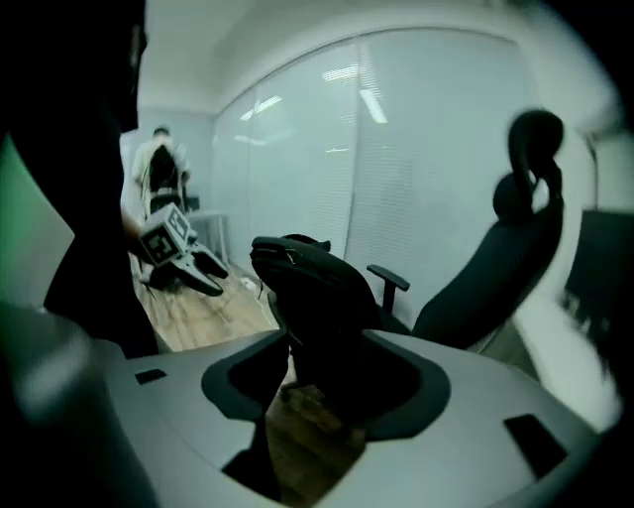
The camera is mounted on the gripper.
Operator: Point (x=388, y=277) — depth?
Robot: about 76 cm
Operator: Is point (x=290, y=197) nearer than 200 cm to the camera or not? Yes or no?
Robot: yes
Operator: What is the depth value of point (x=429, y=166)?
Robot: about 66 cm
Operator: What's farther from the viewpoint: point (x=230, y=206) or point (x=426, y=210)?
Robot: point (x=230, y=206)
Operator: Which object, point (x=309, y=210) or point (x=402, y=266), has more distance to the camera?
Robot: point (x=309, y=210)
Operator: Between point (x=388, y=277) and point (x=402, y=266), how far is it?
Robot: about 20 cm
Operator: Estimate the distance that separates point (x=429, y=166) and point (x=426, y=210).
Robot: about 26 cm
